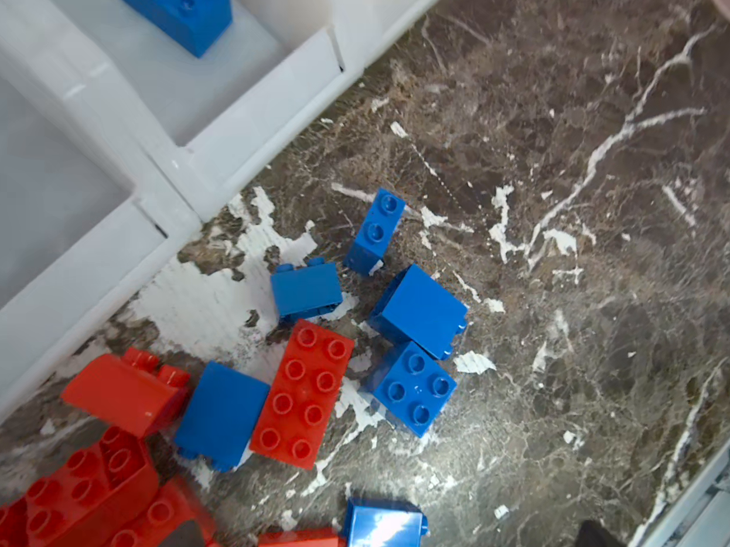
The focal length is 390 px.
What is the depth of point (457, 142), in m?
0.26
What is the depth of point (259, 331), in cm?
21.0
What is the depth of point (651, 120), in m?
0.32
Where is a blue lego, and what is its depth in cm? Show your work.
Location: (418, 312)
Endpoints: (385, 291), (455, 337)
Span in pixels = sqrt((455 - 385)**2 + (337 - 291)**2) = 84 px
Physical span ~ 4.3 cm
Distance = focal length * physical span / span in pixels = 390 * 4.3 / 84 = 20.0 cm
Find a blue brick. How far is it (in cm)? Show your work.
Location: (227, 402)
Endpoints: (188, 405), (252, 431)
Span in pixels = sqrt((252 - 188)**2 + (431 - 405)**2) = 69 px
Physical span ~ 3.1 cm
Distance = focal length * physical span / span in pixels = 390 * 3.1 / 69 = 17.5 cm
